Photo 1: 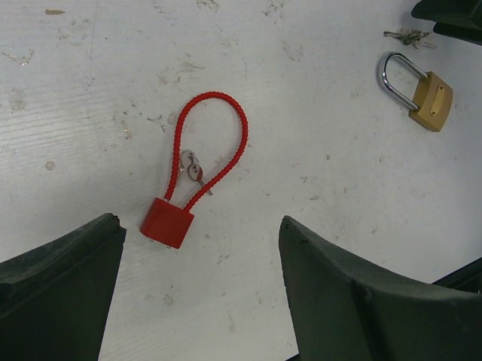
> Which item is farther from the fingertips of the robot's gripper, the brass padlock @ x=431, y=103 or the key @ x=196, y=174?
the brass padlock
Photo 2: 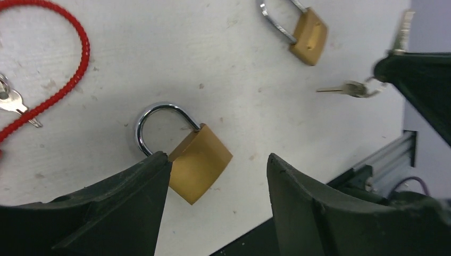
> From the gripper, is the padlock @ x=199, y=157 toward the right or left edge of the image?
left
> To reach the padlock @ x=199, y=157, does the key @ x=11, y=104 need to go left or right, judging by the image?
right
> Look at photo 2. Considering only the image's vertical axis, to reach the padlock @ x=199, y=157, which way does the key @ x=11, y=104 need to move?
down
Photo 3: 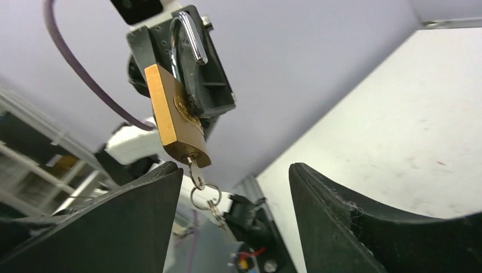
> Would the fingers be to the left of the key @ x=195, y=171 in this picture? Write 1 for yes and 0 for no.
0
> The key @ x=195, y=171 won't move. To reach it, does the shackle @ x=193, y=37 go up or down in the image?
down
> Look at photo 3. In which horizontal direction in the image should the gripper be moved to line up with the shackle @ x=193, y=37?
left
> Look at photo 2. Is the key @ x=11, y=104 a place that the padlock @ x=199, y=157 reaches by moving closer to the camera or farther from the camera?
closer
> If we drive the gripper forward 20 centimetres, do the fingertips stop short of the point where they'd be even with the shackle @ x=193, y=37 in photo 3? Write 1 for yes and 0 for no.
0
